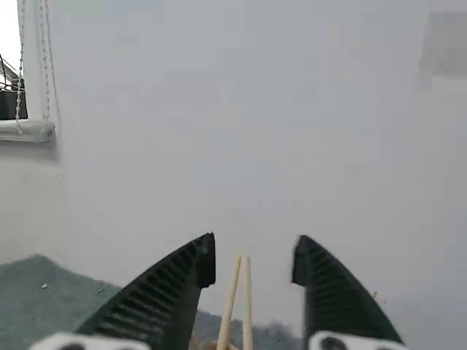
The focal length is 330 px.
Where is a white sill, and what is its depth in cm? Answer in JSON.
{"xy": [34, 130], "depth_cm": 53.6}
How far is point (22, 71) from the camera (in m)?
0.537
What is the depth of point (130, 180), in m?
0.488
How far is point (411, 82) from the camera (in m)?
0.322
